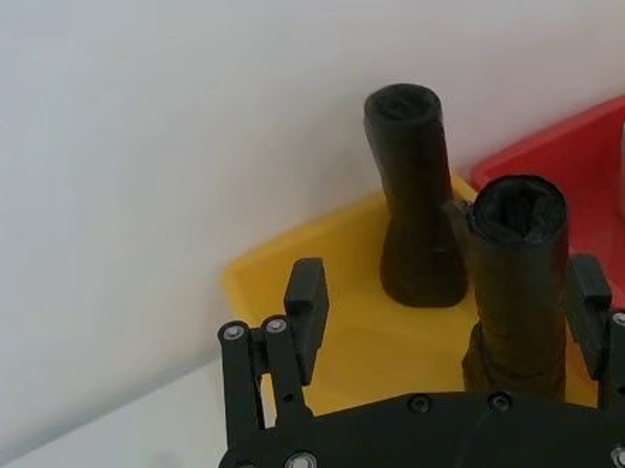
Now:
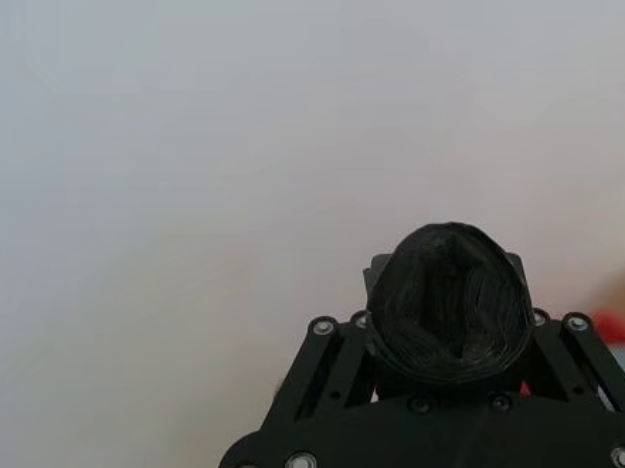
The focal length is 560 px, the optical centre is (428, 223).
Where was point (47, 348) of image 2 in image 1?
[197, 45]
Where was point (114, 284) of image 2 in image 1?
out of view
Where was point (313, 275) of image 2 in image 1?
[395, 16]
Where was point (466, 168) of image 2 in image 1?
out of view
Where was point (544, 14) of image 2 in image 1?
out of view
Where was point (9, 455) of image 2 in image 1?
[173, 133]
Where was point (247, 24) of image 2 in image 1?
out of view
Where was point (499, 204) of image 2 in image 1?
out of view
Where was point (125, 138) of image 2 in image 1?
out of view
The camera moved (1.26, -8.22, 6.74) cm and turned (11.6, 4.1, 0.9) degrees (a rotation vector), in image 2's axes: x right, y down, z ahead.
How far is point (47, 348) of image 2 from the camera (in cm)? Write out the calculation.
Same point in image 1: (197, 45)
Lens distortion: small
Corrected for the turn = (197, 45) rotated by (-11.6, -4.1, -0.9) degrees = (158, 164)
Parallax in y = 164 − 348 = -184 px
Pixels from centre = 164 − 223 = -59 px
Depth = (focal length × move down − pixels from centre × move ahead) / parallax = (560 × (-8.22) − (-59) × 6.74) / (-184) = (-4603.2 − (-397.66)) / (-184) = -4205.54 / (-184) = 22.9 cm
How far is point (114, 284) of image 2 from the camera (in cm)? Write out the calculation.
Same point in image 1: out of view, so can't triangulate
Depth ≈ 23.3 cm
